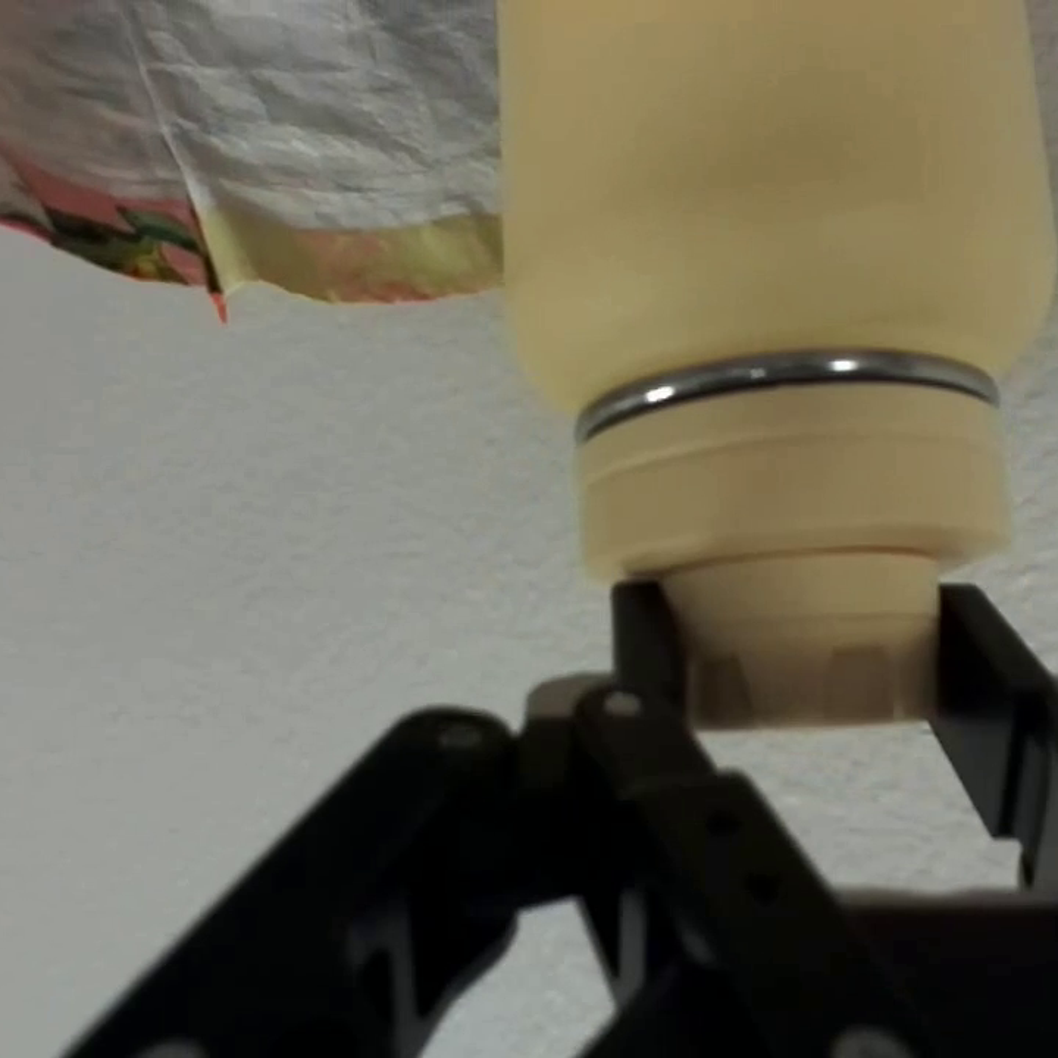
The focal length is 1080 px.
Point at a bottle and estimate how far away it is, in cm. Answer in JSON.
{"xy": [781, 200], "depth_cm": 14.5}
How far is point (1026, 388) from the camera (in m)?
0.270
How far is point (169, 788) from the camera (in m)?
0.465
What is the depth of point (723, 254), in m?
0.147
